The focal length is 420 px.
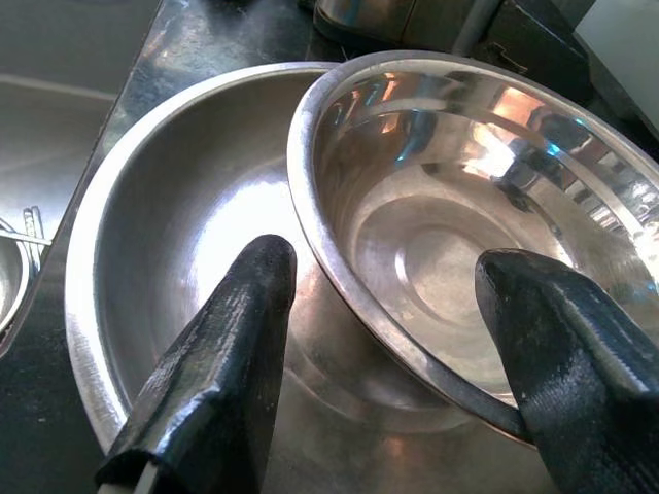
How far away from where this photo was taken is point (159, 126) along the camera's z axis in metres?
0.13

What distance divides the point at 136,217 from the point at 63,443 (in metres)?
0.06

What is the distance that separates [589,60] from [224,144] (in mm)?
370

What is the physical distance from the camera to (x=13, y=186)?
0.42 m

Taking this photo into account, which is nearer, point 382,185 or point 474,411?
point 474,411

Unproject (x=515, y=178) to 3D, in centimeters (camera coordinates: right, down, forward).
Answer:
(7.9, -2.6, 16.8)

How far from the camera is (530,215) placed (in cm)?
16.7

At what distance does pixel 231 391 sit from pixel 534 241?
0.487ft

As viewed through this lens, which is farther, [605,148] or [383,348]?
[605,148]

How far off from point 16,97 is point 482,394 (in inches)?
23.45

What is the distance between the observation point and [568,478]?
65 mm

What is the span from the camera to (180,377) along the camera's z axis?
0.185 feet

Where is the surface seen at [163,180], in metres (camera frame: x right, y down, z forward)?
(-0.052, -0.019, 0.129)

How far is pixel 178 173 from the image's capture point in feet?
0.45

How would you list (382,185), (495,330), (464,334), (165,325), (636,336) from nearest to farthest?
(636,336), (495,330), (165,325), (464,334), (382,185)

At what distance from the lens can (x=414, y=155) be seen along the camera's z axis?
0.536 feet

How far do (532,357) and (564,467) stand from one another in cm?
1.8

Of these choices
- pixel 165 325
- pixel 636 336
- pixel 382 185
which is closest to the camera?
pixel 636 336

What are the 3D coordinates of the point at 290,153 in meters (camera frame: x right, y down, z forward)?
(-0.009, -0.022, 0.104)

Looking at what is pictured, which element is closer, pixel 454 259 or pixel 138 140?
pixel 138 140

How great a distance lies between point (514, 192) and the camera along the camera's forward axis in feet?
0.55

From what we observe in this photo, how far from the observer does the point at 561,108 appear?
154mm

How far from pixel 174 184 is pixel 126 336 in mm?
55
